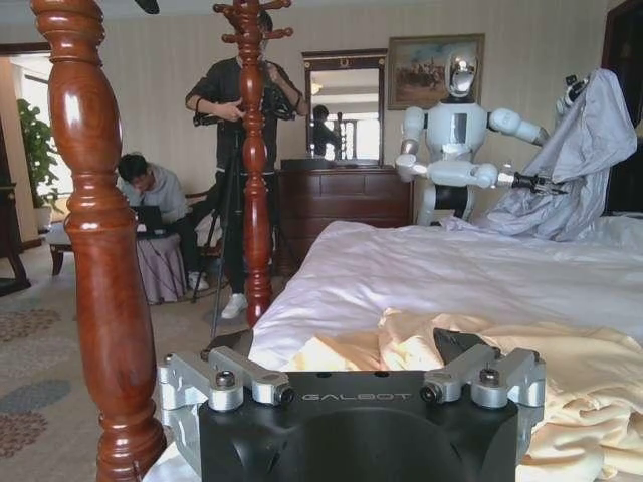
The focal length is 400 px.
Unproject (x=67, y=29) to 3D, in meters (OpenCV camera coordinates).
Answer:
(-0.301, -0.256, 0.462)

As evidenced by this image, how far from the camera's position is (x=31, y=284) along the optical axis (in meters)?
3.14

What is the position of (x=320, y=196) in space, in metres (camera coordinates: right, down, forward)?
(-0.021, -0.421, 3.310)

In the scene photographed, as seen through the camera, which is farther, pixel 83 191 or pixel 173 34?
pixel 173 34

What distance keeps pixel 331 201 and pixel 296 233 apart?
401 mm

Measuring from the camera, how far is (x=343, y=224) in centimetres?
180.4

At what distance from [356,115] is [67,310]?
8.910 ft

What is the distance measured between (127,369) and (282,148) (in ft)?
10.80

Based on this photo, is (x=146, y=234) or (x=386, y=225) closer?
(x=146, y=234)

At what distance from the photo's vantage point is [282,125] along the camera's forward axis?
365.5cm

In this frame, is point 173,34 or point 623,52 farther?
point 173,34

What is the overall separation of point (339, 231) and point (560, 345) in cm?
122.7

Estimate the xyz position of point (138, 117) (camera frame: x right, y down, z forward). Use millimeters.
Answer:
(-1789, -1244, 3800)

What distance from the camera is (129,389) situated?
0.56m

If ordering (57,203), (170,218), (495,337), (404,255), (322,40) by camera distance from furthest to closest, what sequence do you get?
(57,203) > (322,40) > (170,218) > (404,255) > (495,337)

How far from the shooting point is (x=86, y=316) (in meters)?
0.52

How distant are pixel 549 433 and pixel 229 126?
6.934 feet

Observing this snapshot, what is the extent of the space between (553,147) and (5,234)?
3.61 meters

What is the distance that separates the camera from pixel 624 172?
10.832 feet

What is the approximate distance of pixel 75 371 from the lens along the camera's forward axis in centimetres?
178.3

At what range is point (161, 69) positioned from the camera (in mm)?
3690

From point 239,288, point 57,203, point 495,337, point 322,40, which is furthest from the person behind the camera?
point 57,203

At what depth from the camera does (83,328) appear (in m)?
0.53
